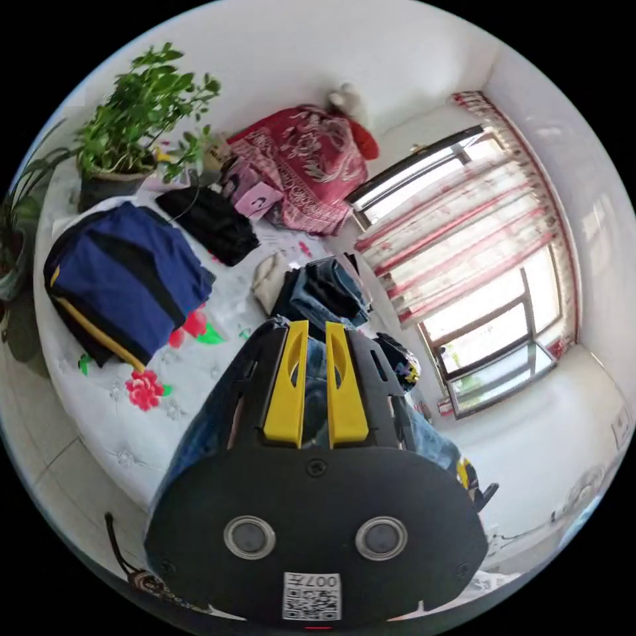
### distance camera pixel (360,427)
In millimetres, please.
64 mm

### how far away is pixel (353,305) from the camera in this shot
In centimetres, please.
86 cm

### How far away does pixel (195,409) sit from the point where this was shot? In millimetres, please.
378 mm

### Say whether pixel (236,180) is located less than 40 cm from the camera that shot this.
No

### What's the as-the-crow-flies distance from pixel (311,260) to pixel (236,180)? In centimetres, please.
76 cm

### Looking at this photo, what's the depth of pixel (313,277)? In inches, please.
32 in

